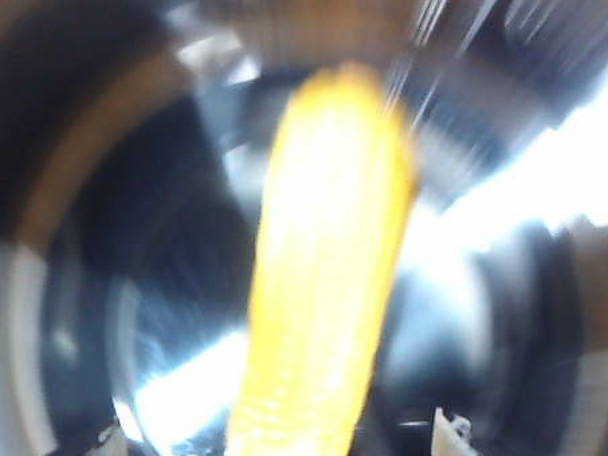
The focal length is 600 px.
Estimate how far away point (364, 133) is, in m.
0.155
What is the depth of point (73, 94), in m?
0.178
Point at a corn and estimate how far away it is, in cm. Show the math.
Location: (321, 306)
Endpoints: (248, 303), (381, 329)
Apparent size = sqrt((381 - 248)^2 + (329 - 303)^2) = 136 px
Physical size ≈ 3.9 cm
Depth = focal length * physical size / apparent size = 600 * 3.9 / 136 = 17.2 cm
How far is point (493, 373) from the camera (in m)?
0.230
